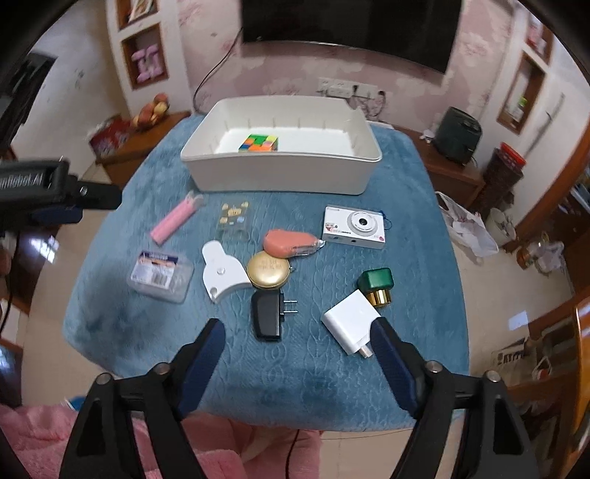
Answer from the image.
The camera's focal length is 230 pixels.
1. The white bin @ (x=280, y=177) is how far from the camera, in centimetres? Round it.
I'd estimate 33 cm.
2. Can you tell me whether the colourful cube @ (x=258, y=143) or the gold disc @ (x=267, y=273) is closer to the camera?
the gold disc
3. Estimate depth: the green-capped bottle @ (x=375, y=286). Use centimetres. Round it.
Estimated at 25 cm.
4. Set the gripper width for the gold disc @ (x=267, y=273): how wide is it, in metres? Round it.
I'd say 0.05 m.
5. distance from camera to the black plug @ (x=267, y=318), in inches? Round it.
About 10 in.
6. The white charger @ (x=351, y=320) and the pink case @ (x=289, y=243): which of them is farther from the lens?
The more distant is the pink case.
